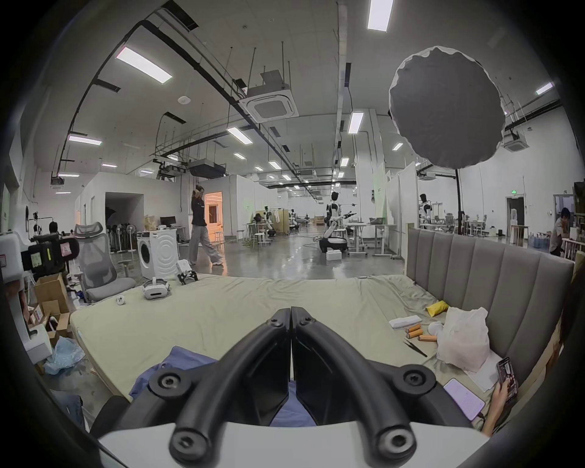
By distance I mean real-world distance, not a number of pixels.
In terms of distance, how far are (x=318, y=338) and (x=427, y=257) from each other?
41.20 inches

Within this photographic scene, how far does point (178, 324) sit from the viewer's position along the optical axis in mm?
612

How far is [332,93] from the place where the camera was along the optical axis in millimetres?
4419

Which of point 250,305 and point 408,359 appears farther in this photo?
point 250,305

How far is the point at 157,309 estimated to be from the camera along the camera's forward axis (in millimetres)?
713

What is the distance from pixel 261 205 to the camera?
7.872 metres

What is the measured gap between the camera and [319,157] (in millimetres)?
7631

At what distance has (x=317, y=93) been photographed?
4.518 metres

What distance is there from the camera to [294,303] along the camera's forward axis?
2.842ft

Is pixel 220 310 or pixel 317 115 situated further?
pixel 317 115

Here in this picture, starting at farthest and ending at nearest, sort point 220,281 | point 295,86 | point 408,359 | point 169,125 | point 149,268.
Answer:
point 169,125, point 295,86, point 149,268, point 220,281, point 408,359

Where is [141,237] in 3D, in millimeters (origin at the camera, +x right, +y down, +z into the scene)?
(-2588, 47, 2228)

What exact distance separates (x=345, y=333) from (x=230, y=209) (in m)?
7.504

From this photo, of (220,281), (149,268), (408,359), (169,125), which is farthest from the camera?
(169,125)

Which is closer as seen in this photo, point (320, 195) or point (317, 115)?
point (317, 115)

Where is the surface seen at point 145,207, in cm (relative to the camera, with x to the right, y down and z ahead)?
(-616.4, -113.3, 546.8)

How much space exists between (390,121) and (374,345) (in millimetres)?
8041

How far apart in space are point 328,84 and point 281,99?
107.19 inches

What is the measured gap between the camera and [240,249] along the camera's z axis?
18.022ft

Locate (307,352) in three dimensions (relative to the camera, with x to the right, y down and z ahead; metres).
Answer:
(0.008, 0.060, 0.074)

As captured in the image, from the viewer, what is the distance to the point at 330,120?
19.662 ft

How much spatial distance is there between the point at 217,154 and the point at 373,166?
22.029ft

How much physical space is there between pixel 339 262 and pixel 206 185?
714.1cm
